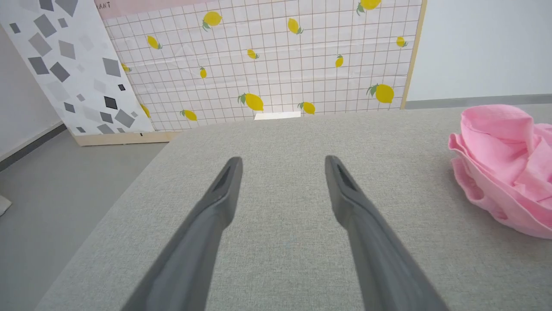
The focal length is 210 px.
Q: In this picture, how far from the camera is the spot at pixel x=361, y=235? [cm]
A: 6.9 cm
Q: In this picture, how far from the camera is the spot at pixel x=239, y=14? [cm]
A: 79.4 cm
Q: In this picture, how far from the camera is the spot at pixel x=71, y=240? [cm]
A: 73.8 cm
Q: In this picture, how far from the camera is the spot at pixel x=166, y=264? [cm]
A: 5.5 cm
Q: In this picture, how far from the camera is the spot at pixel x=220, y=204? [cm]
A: 7.7 cm
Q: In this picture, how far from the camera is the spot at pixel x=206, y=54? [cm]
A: 88.8 cm
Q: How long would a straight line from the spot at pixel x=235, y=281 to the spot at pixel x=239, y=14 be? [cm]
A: 86.9 cm
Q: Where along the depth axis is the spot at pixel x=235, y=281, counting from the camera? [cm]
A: 21.3 cm
